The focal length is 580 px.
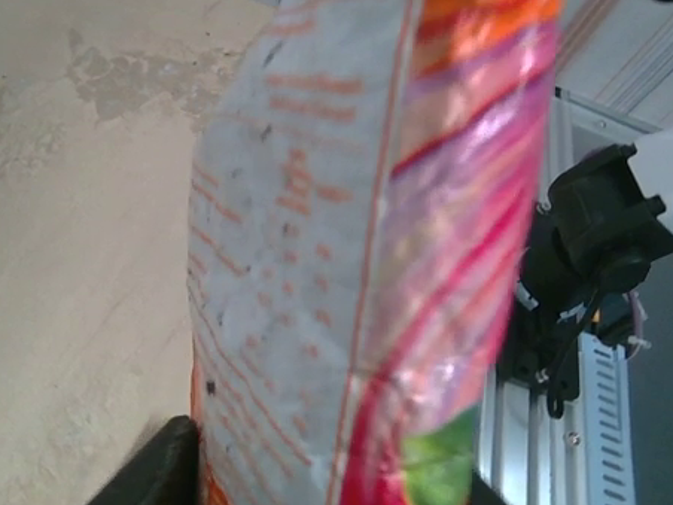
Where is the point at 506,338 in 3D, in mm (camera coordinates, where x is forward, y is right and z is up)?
(498, 141, -72)

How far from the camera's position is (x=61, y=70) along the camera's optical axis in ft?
1.61

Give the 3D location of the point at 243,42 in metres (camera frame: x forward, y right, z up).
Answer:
(0.587, -0.096, 0.216)

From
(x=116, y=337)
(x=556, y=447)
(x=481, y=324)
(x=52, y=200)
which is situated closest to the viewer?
(x=481, y=324)

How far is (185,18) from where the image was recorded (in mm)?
579

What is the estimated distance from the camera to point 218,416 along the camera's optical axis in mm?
74

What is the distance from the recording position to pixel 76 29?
0.52 metres

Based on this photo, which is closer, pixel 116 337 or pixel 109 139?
pixel 116 337

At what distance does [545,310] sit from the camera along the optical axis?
50.8 centimetres

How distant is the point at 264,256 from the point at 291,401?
0.02m

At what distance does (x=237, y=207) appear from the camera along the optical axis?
0.07 meters

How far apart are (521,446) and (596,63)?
47.0cm

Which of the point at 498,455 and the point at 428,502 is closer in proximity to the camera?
the point at 428,502

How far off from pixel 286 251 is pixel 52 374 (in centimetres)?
35.7

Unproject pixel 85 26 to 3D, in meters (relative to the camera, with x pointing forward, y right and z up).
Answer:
(0.529, -0.239, 0.216)

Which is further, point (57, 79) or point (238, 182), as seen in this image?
point (57, 79)

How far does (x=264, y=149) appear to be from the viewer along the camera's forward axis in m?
0.07

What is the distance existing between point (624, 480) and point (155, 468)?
484mm

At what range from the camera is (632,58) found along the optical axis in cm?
68.4

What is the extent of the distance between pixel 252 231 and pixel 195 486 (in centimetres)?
4.2

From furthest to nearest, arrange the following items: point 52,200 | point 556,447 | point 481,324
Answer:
point 556,447
point 52,200
point 481,324

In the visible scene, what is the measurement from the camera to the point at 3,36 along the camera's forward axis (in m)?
0.49

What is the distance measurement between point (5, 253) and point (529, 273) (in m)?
0.41
